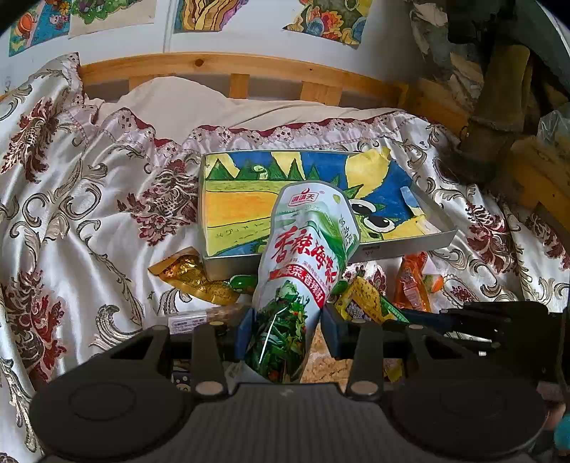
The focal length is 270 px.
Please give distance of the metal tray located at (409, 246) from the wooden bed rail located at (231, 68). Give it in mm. 574 mm
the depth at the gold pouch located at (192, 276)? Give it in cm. 27.2 cm
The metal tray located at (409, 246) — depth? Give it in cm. 32.1 cm
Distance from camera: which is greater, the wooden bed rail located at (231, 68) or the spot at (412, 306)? The wooden bed rail located at (231, 68)
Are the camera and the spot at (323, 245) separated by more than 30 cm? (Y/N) N
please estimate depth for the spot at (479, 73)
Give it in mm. 386 mm
